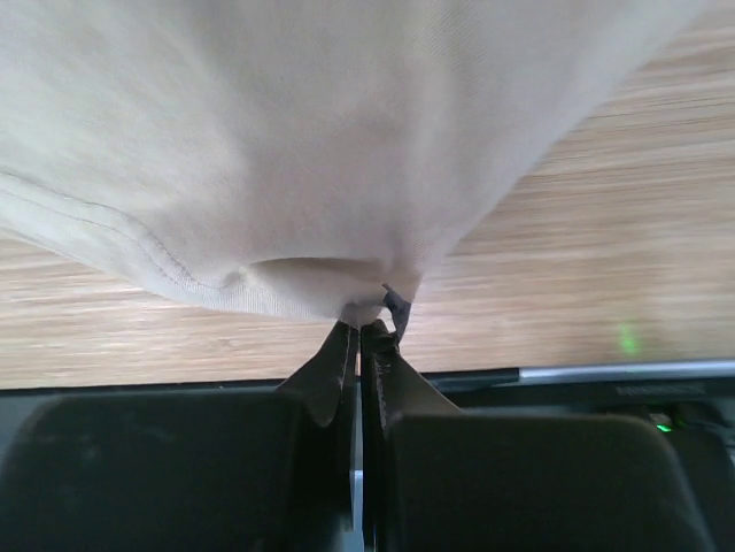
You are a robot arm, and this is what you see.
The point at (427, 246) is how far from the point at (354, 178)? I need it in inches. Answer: Straight line: 1.3 in.
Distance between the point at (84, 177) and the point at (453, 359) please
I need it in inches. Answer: roughly 5.7 in
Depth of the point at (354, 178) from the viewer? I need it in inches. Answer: Estimated at 4.6 in.
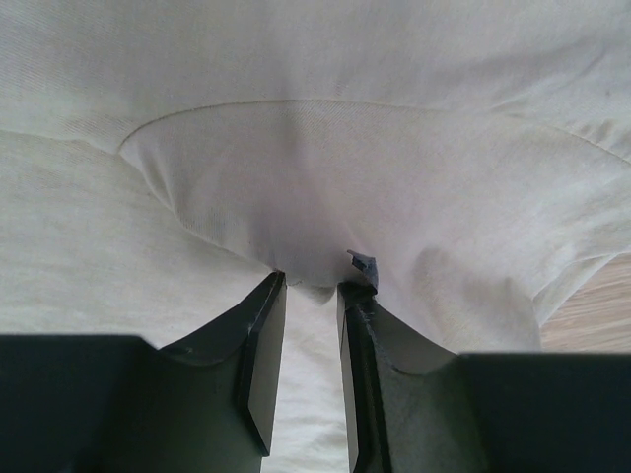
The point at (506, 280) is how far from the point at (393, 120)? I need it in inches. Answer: Straight line: 4.1 in.
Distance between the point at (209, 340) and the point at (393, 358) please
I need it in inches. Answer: roughly 1.5 in
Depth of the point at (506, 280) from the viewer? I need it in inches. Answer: Estimated at 7.3 in.
